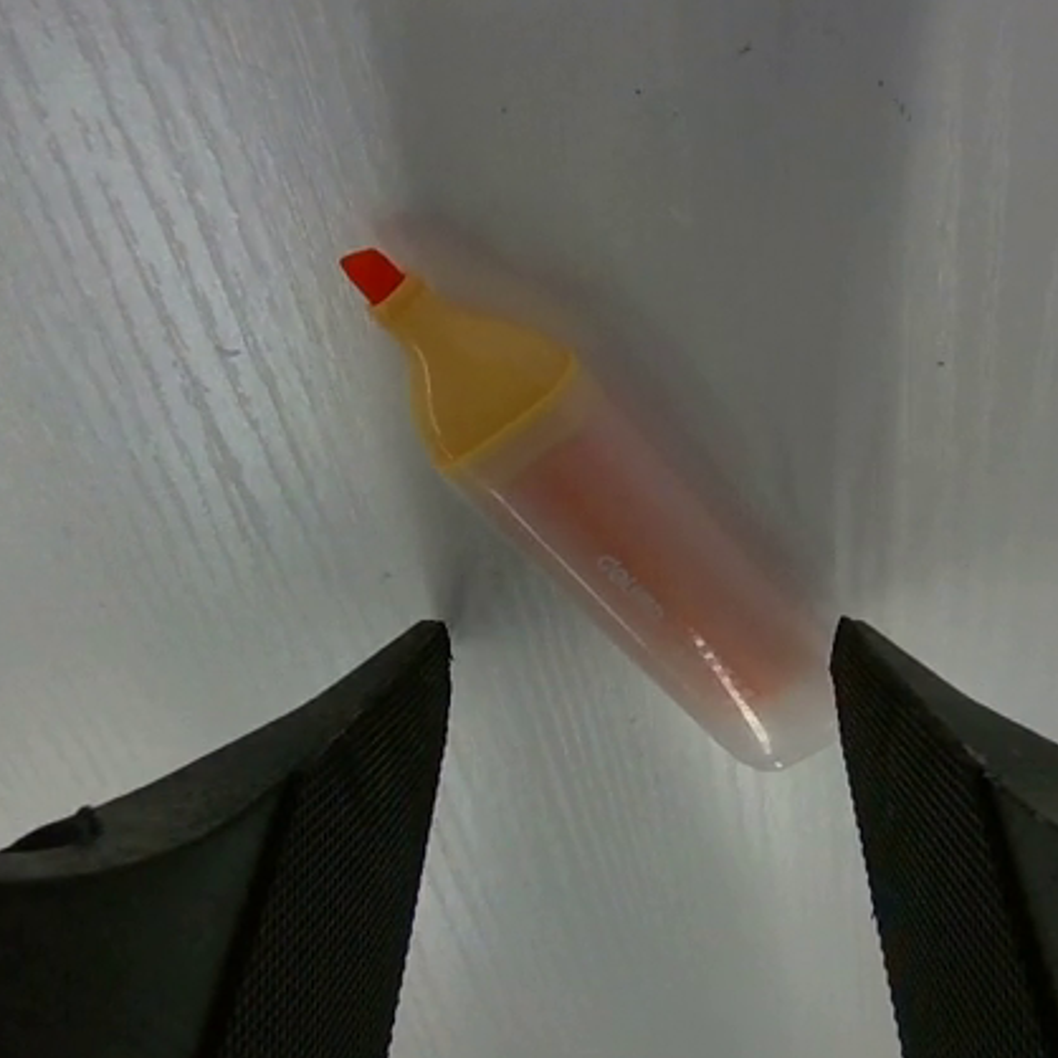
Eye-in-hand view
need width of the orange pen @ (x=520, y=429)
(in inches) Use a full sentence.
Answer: The span of the orange pen @ (x=520, y=429) from edge to edge is 0.9 in.
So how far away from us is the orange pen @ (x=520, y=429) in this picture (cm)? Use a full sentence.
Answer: The camera sees the orange pen @ (x=520, y=429) at a depth of 12.4 cm.
